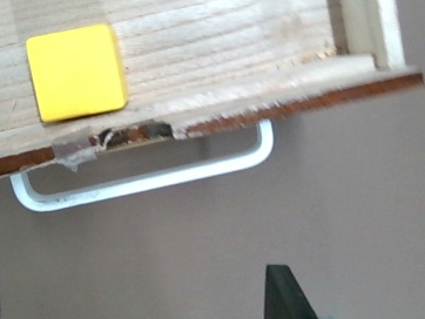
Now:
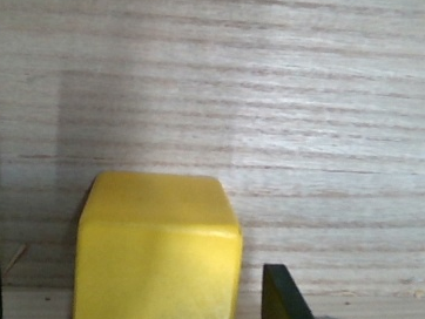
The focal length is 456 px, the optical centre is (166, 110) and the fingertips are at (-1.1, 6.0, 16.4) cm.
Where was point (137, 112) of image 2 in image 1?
[57, 3]
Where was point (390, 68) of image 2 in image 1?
out of view
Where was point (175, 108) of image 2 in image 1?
out of view
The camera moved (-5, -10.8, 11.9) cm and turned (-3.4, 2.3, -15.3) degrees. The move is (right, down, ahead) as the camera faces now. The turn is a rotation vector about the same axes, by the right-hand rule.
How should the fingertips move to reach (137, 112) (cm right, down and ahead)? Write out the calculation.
Match in image 1: (57, 3)
Lens distortion: small
Without the rotation = (57, 3) rotated by (3.4, -2.3, 15.3) degrees = (72, -55)
Parallax in y = -55 − 112 = -167 px
Pixels from centre = -55 − 110 = -165 px
Depth = (focal length × move down − pixels from centre × move ahead) ÷ parallax = (456 × (-10.8) − (-165) × 11.9) ÷ (-167) = (-4924.8 − (-1963.5)) ÷ (-167) = -2961.3 ÷ (-167) = 17.7 cm
Right of the camera = (x − centre x) × depth ÷ focal length = (137 − 166) × 17.7 ÷ 456 = -1.1 cm
Down from the camera = (y − centre y) × depth ÷ focal length = (112 − 110) × 17.7 ÷ 456 = 0.1 cm
Offset = (right, down, depth) − fingertips = (-1.1, 0.1, 17.7) − (-1.1, 6.0, 16.4) = (0.0, -5.9, 1.3) cm
Between the fingers? no
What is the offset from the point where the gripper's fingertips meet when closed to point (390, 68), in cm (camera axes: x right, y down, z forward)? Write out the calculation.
Match in image 1: out of view, so can't triangulate
Depth by eye ≈ 17.7 cm
Right of the camera = (x − centre x) × depth ÷ focal length = (390 − 166) × 17.7 ÷ 456 = 8.7 cm
Down from the camera = (y − centre y) × depth ÷ focal length = (68 − 110) × 17.7 ÷ 456 = -1.6 cm
Offset = (right, down, depth) − fingertips = (8.7, -1.6, 17.7) − (-1.1, 6.0, 16.4) = (9.8, -7.6, 1.3) cm
Between the fingers? no
